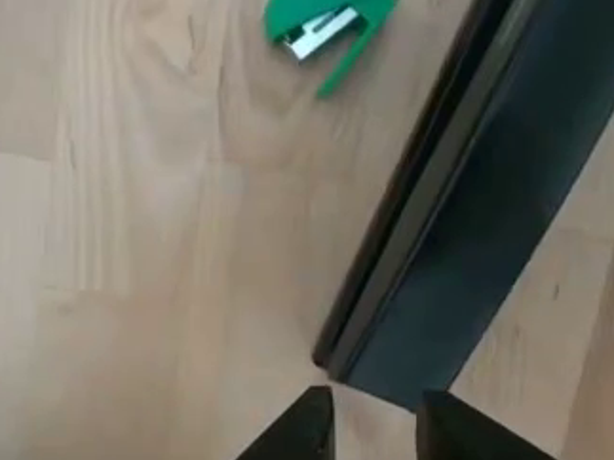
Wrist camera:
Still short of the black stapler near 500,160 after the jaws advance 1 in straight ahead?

Yes

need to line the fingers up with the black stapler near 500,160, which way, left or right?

Right, that's it.

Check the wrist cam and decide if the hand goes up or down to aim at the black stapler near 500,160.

Looks like up.

